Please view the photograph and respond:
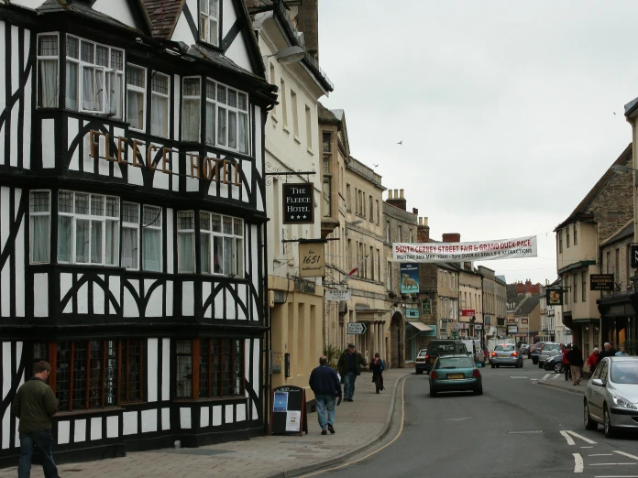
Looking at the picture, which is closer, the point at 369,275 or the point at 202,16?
the point at 202,16

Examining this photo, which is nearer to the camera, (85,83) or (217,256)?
(85,83)

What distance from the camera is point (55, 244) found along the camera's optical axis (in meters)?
17.7

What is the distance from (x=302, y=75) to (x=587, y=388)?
1338 cm

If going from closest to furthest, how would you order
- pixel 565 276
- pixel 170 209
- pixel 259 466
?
1. pixel 259 466
2. pixel 170 209
3. pixel 565 276

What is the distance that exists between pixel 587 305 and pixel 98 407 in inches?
1526

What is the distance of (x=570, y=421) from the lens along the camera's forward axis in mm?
25342

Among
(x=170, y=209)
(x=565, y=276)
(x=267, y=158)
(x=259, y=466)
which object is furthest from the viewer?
(x=565, y=276)

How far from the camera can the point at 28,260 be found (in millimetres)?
17645

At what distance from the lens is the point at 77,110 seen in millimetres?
18209

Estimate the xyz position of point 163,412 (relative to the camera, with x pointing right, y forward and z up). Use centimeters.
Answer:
(-315, 2062, -353)

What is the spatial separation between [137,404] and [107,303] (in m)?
2.27

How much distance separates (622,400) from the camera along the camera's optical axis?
19.4 m

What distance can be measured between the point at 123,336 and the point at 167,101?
16.7 feet

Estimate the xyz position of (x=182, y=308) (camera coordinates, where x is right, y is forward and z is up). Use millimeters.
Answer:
(-2828, 21103, -1438)

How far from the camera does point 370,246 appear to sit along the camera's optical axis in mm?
59945

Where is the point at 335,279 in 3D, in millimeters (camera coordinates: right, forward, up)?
(753, 47752, -1917)

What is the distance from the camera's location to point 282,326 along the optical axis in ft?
89.0

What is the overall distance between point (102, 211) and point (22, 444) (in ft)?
20.7

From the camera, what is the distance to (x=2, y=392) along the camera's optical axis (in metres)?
16.9

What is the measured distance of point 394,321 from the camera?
69.8m

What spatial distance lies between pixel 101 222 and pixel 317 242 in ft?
31.3

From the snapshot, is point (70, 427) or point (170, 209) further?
point (170, 209)
